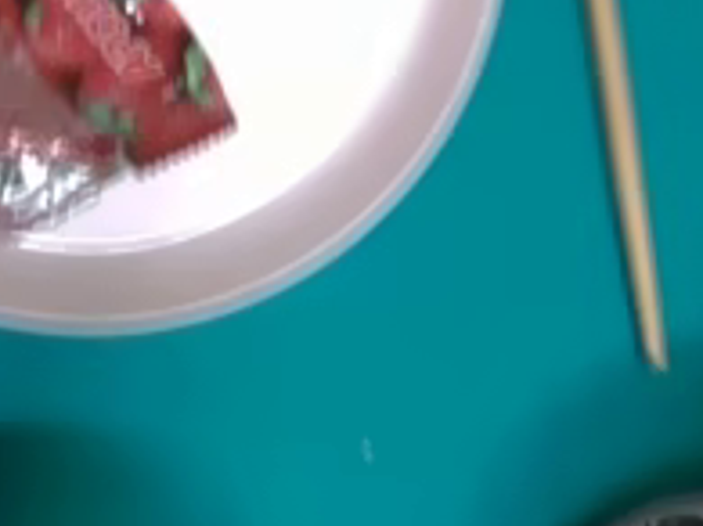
Question: What's the distance between the spot at pixel <293, 37> and the spot at pixel <600, 142>? Use centimetres.
Answer: 9.0 cm

Question: Q: distance between the spot at pixel <268, 286> and the spot at pixel <596, 275>? Use centimetres.
Answer: 9.9 cm

Question: How far back from the lens is the spot at pixel <351, 127>? Use centimetres.
Answer: 28.2 cm

Question: How far does the spot at pixel <268, 286> lie from the point of view of this shot? Use centimetres.
Answer: 26.6 cm

